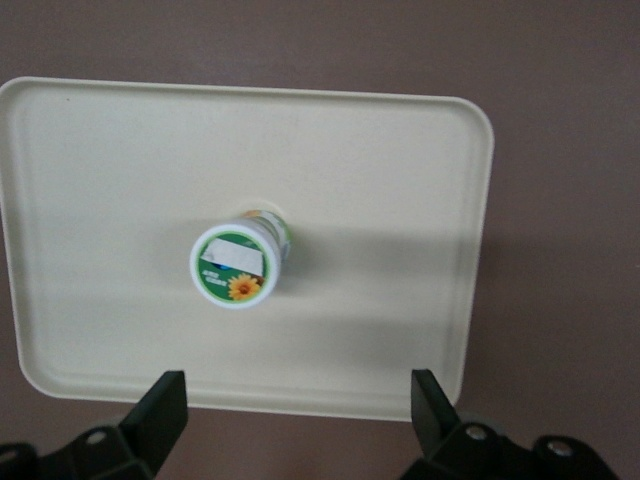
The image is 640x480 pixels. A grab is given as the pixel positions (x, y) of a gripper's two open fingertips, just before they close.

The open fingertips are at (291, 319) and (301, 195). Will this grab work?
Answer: No

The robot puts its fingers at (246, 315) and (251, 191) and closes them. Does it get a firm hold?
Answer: Yes

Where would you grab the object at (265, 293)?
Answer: [[203, 216], [286, 293]]

